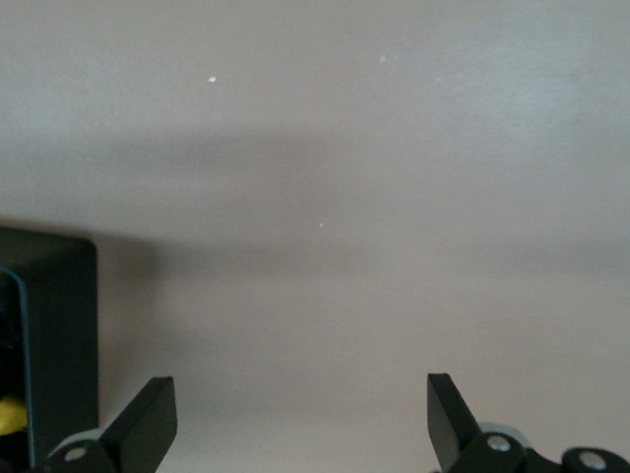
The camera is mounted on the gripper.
How far is point 276,420 beyond point 451,471 as seen from the camera? Reply in plain English.
Looks like 13.2 inches.
Find the real distance, not the image one, between point 293,60 and point 550,134. Reply in plain English.
Around 8.4 inches, point to point.
How far away from the viewer does point 368,409 sit? Reply in plain English.
Somewhere near 16.3 inches.
So how far away from us is point 523,240 in this picture? Reply in plain English.
Depth: 14.0 inches.
